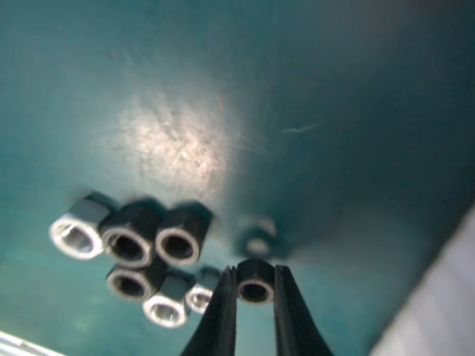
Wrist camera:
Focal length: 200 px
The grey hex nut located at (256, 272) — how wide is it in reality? about 0.016 m
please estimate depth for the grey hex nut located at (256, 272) about 0.086 m
